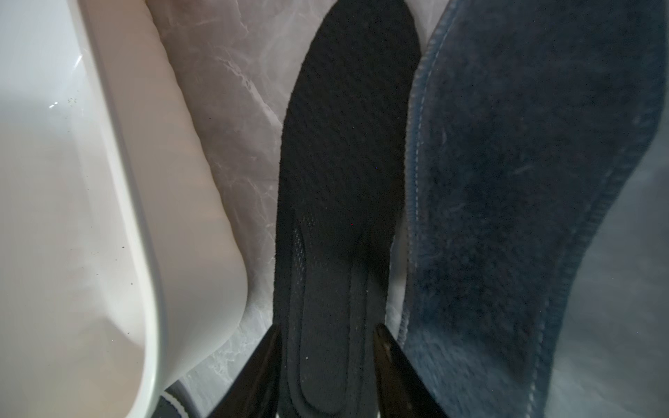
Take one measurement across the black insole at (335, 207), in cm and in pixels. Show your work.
Real size ≈ 7.3 cm
Opposite edges: (278, 201), (398, 215)
Size in pixels = √((398 - 278)² + (215 - 201)²) = 121 px
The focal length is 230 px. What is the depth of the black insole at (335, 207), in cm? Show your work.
Distance = focal length × real size / size in pixels = 230 × 7.3 / 121 = 13.9 cm
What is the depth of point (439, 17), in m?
0.116
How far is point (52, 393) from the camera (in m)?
0.197
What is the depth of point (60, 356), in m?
0.212
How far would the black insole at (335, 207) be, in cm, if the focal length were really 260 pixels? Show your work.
Distance = focal length × real size / size in pixels = 260 × 7.3 / 121 = 15.7 cm
